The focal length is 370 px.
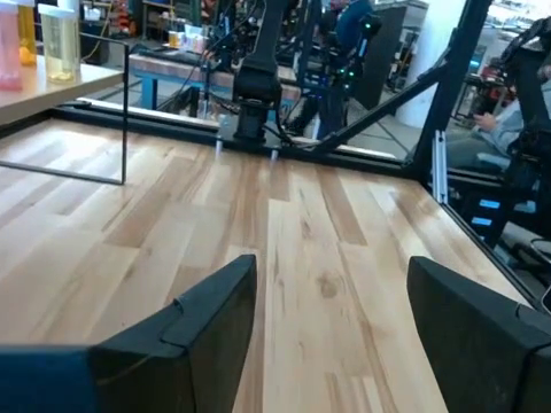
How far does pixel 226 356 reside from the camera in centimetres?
7.8

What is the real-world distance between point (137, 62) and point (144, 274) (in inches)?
60.10

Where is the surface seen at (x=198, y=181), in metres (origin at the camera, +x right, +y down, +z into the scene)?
(-0.116, -0.038, 0.579)

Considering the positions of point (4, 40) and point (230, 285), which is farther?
point (4, 40)

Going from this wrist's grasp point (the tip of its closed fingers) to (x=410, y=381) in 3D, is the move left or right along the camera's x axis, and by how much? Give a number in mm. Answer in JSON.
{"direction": "right", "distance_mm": 90}

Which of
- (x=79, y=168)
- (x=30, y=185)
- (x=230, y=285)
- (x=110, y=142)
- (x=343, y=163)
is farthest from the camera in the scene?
(x=343, y=163)

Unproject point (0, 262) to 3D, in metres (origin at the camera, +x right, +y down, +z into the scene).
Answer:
(-0.243, 0.049, 0.347)

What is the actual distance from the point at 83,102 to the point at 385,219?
2.082ft

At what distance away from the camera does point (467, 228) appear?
1.918ft

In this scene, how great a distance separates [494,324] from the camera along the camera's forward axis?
0.064 metres

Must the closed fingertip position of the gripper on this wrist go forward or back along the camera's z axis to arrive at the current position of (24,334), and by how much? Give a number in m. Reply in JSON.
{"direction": "forward", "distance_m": 0.173}

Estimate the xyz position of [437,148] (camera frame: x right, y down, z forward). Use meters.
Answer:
(0.327, -0.117, 0.723)

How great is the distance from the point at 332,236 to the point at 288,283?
0.419 feet

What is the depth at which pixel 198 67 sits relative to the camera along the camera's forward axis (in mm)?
1715

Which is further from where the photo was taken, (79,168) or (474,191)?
(474,191)

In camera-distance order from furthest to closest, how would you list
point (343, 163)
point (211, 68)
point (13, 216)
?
1. point (211, 68)
2. point (343, 163)
3. point (13, 216)

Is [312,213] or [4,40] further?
[312,213]

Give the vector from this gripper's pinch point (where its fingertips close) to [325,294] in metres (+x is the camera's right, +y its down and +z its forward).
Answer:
(0.032, 0.069, 0.268)

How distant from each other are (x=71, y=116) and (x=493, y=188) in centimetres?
86.9

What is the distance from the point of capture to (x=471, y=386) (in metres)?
0.071

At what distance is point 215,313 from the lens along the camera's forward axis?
7.1cm

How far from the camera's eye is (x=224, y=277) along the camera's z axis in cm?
8.9

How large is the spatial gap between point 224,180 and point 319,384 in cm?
38.2

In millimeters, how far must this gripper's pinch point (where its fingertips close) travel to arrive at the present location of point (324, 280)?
299

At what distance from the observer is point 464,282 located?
82 millimetres

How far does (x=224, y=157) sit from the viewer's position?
2.286 feet

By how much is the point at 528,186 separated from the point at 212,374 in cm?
90.7
